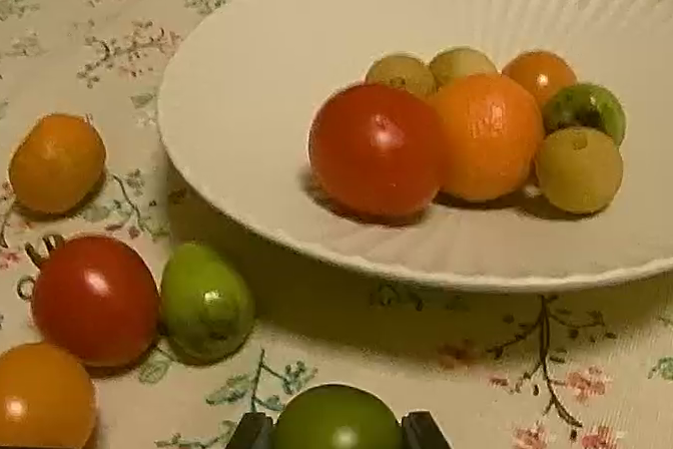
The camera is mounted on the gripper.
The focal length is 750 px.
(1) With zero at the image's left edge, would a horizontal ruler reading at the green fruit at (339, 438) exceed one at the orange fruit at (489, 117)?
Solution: No
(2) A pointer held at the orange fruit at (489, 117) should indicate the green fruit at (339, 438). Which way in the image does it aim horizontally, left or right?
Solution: Left
